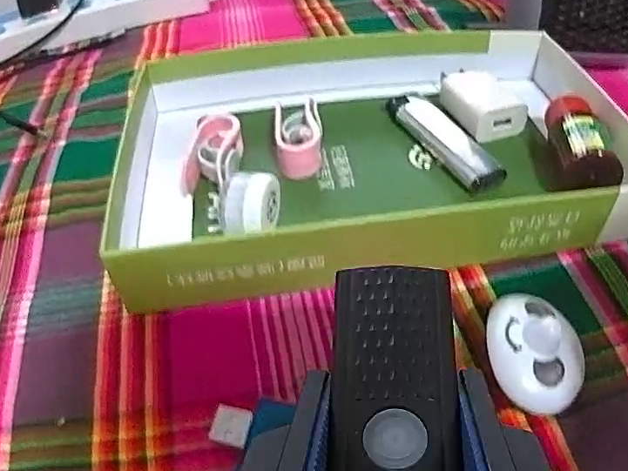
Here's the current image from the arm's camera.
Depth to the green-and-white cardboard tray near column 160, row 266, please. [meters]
Somewhere near 0.175 meters.
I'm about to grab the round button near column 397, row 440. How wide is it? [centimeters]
Close to 1.3 centimeters.
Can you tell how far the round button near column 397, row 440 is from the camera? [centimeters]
Maybe 10.1 centimeters.
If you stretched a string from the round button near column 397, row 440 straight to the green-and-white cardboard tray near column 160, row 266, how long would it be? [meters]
Around 0.114 meters, point to point.
